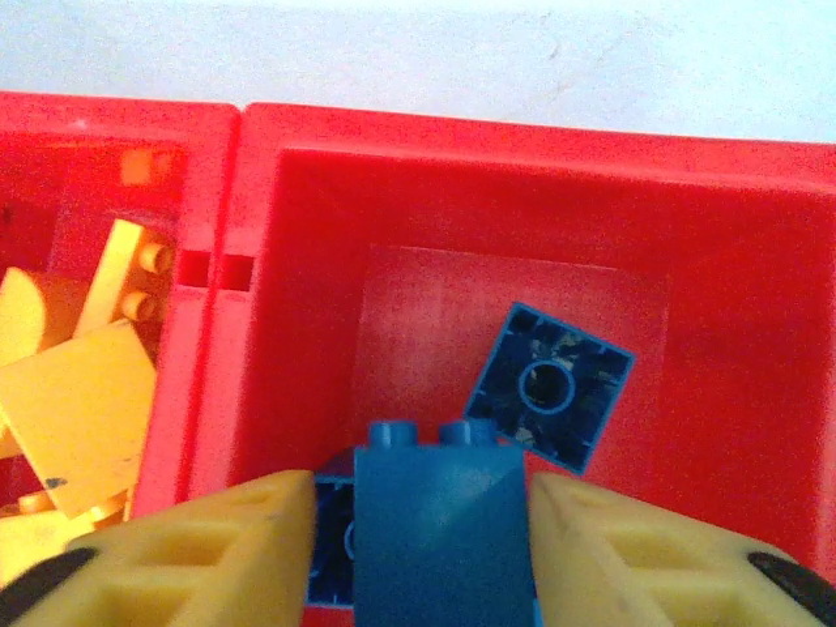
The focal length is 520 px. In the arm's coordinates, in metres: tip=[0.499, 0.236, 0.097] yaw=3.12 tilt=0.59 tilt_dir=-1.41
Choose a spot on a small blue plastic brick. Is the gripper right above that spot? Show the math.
Small blue plastic brick: at (329, 581)
Going straight down, the gripper lands at: (422, 496)
Error right in the image ≈ -0.022 m
Error up in the image ≈ -0.023 m
Image right, in the arm's axes = (cos(yaw), sin(yaw)) = (cos(3.12), sin(3.12)) = (-1.000, 0.022)
Image up, in the arm's axes = (-sin(yaw), cos(yaw)) = (-0.022, -1.000)
Move = error right * image right + error up * image up = -0.022 * (-1.000, 0.022) + (-0.023) * (-0.022, -1.000) = (0.023, 0.023) m
Target = tip + move = (0.499, 0.236) + (0.023, 0.023) = (0.522, 0.259) m
Length of the move = sqrt(0.023^2 + 0.023^2) = 0.033 m
Lined up (within 0.02 m)? 0.033 >= 0.02, so no
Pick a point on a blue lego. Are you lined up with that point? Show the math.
Blue lego: at (442, 561)
Going straight down, the gripper lands at: (422, 496)
Error right in the image ≈ 0.004 m
Error up in the image ≈ -0.010 m
Image right, in the arm's axes = (cos(yaw), sin(yaw)) = (cos(3.12), sin(3.12)) = (-1.000, 0.022)
Image up, in the arm's axes = (-sin(yaw), cos(yaw)) = (-0.022, -1.000)
Move = error right * image right + error up * image up = 0.004 * (-1.000, 0.022) + (-0.010) * (-0.022, -1.000) = (-0.004, 0.010) m
Target = tip + move = (0.499, 0.236) + (-0.004, 0.010) = (0.495, 0.246) m
Length of the move = sqrt((-0.004)^2 + 0.010^2) = 0.011 m
Lined up (within 0.02 m)? 0.011 < 0.02, so yes
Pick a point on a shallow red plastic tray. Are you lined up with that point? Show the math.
Shallow red plastic tray: at (65, 192)
Going straight down, the gripper lands at: (422, 496)
Error right in the image ≈ -0.118 m
Error up in the image ≈ 0.077 m
Image right, in the arm's axes = (cos(yaw), sin(yaw)) = (cos(3.12), sin(3.12)) = (-1.000, 0.022)
Image up, in the arm's axes = (-sin(yaw), cos(yaw)) = (-0.022, -1.000)
Move = error right * image right + error up * image up = -0.118 * (-1.000, 0.022) + 0.077 * (-0.022, -1.000) = (0.116, -0.080) m
Target = tip + move = (0.499, 0.236) + (0.116, -0.080) = (0.615, 0.156) m
Length of the move = sqrt(0.116^2 + (-0.080)^2) = 0.141 m
Lined up (within 0.02 m)? 0.141 >= 0.02, so no
